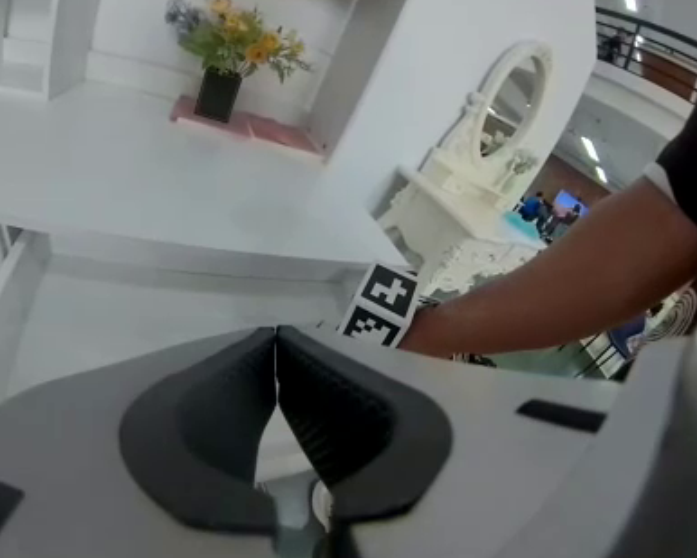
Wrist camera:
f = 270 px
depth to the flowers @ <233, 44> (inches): 13.6
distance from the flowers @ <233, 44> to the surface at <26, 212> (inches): 17.7
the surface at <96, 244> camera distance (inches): 11.1
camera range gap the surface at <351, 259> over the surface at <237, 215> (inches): 3.2
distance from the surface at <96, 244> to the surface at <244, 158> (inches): 13.2
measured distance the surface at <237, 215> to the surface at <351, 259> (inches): 7.7
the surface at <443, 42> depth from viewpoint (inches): 30.4
